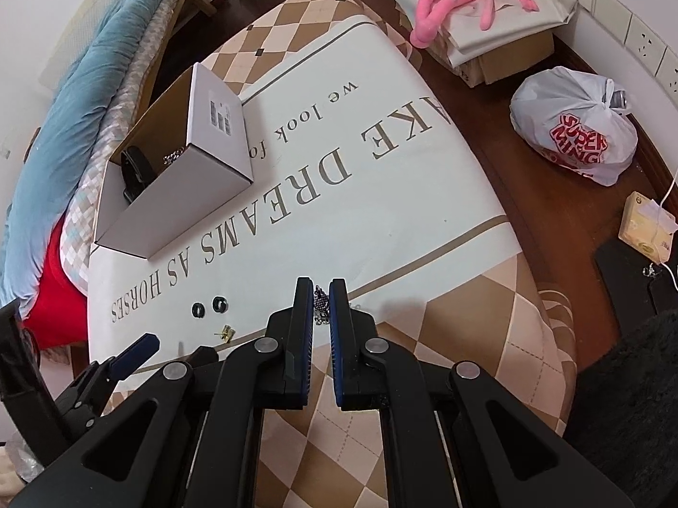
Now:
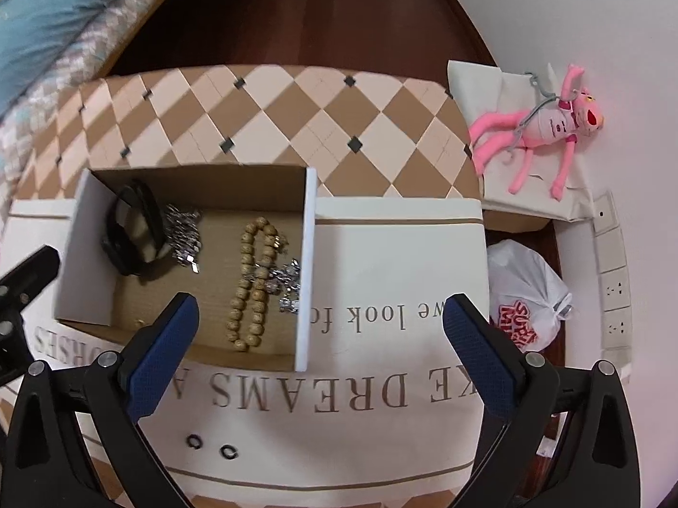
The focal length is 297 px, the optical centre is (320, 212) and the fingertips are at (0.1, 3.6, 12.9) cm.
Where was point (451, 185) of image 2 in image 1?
[330, 22]
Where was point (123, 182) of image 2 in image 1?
[122, 153]
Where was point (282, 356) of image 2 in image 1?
[240, 193]
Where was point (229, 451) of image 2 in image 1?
[219, 303]
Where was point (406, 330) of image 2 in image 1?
[323, 117]
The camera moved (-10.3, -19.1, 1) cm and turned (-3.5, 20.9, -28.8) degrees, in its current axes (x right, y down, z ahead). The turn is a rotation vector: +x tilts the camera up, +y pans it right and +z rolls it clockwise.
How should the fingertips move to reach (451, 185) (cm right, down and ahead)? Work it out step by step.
Same point in image 1: (330, 22)
Lens distortion: too large to triangulate
Estimated depth ≈ 25.7 cm
Right of the camera ≈ 12.3 cm
Down from the camera ≈ -2.5 cm
Offset = (right, down, depth) − fingertips = (12.3, -2.5, 25.7) − (0.1, 3.6, 12.9) = (12.2, -6.1, 12.8) cm
Between the fingers? no
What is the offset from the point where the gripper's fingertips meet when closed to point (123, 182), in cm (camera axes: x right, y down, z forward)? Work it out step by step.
Same point in image 1: (122, 153)
Lens distortion: too large to triangulate
Estimated depth ≈ 19.1 cm
Right of the camera ≈ -15.2 cm
Down from the camera ≈ -2.3 cm
Offset = (right, down, depth) − fingertips = (-15.2, -2.3, 19.1) − (0.1, 3.6, 12.9) = (-15.3, -5.9, 6.2) cm
Between the fingers? no
